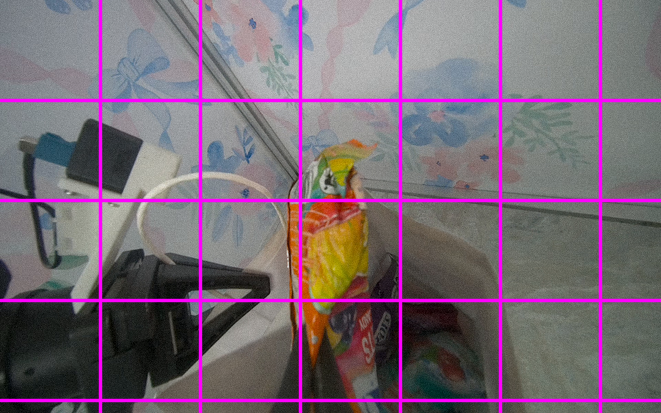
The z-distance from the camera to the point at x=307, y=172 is 94 mm.
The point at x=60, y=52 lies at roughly 326 mm from the camera.
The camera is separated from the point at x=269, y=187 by 644 mm.
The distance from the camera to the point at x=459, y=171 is 408 mm.
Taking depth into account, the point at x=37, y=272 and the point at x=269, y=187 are 438 mm apart.
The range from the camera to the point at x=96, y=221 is 131 mm.
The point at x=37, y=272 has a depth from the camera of 336 mm.
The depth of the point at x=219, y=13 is 395 mm.
